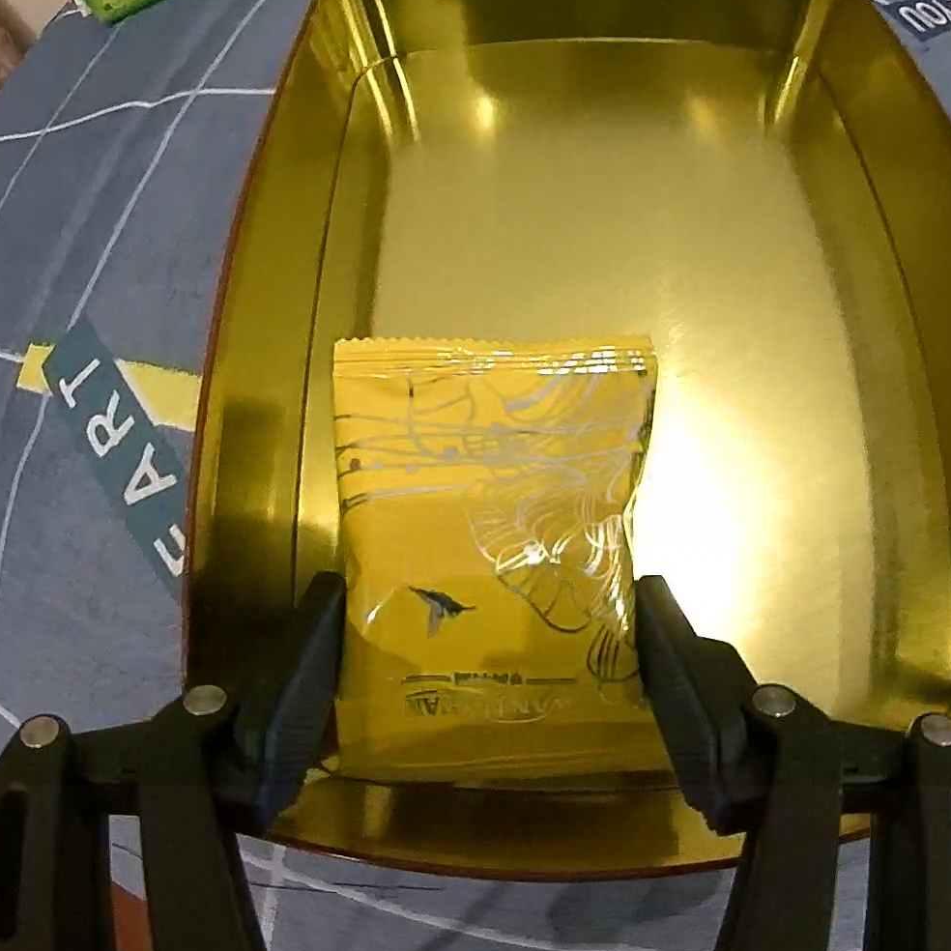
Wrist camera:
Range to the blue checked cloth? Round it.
0.21 m
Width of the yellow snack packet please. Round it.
0.05 m
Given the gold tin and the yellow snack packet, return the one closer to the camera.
the yellow snack packet
